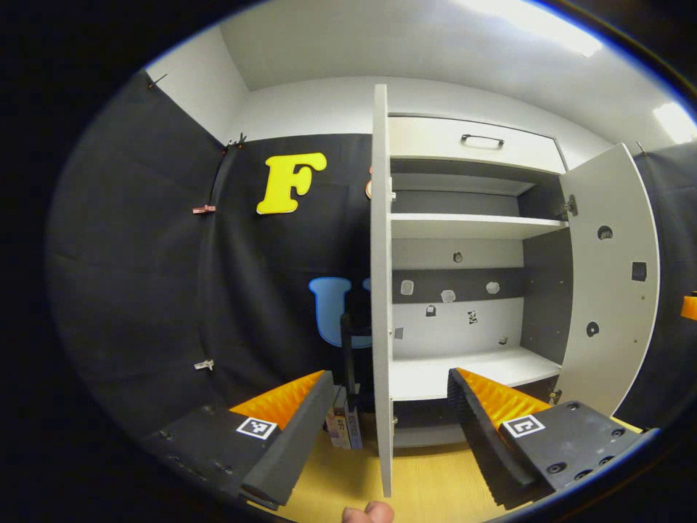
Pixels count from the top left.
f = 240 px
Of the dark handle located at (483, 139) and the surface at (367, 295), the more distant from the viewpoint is the surface at (367, 295).
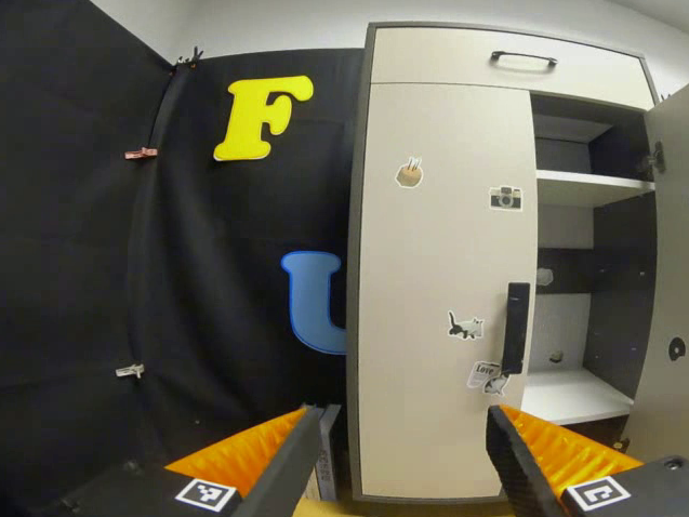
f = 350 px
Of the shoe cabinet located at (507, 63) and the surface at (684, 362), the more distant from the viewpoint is the shoe cabinet located at (507, 63).
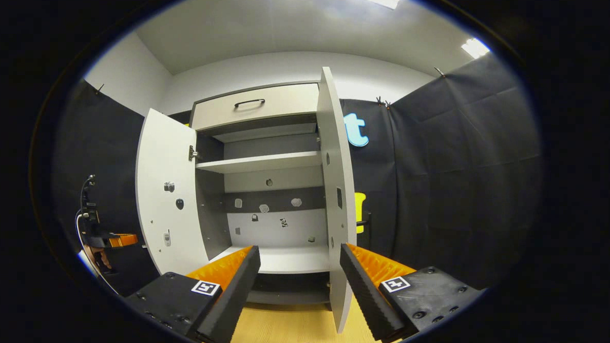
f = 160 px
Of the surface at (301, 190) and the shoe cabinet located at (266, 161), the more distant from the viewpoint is the surface at (301, 190).
